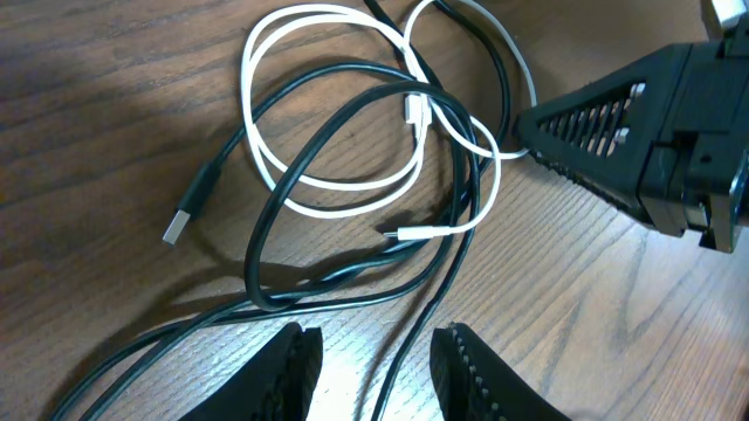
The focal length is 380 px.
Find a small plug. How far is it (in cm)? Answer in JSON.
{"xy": [191, 204], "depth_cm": 15.0}
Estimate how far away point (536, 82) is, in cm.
24.7
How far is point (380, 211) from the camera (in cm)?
18.9
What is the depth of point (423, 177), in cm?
20.1
